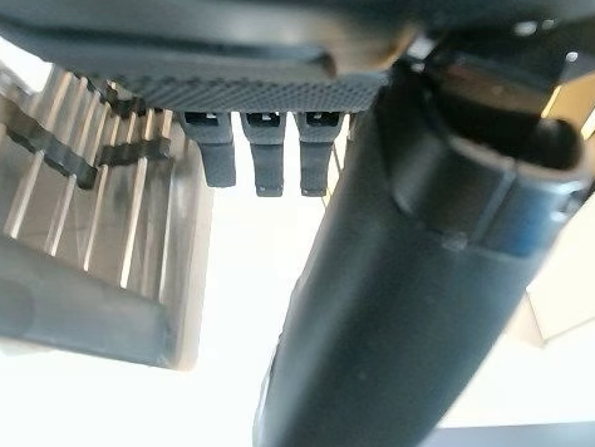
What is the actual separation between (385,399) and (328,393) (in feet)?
0.035

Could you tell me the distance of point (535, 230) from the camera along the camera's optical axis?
5.3 cm

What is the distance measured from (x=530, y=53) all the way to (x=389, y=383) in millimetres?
56

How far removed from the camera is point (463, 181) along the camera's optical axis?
0.050 metres

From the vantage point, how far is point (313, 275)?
6.8cm

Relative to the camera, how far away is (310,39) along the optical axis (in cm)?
5.3

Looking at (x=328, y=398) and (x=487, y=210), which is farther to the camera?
(x=328, y=398)

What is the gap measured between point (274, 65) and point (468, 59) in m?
0.028

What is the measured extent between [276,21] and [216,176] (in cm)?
11.5

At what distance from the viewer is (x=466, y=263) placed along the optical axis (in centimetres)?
5.5

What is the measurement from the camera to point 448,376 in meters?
0.065

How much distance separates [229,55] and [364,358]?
2.08 inches

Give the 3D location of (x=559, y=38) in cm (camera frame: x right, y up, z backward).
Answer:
(3.5, 2.5, -4.9)

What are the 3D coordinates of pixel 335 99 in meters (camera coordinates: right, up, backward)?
(0.008, 0.026, -0.079)

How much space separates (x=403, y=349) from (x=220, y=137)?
0.316 feet

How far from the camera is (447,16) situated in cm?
5.0

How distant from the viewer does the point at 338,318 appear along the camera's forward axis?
6.5 cm

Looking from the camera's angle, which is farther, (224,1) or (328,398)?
(328,398)

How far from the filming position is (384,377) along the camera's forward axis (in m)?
0.066

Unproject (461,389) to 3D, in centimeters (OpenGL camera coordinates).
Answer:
(3.0, -3.0, -6.9)
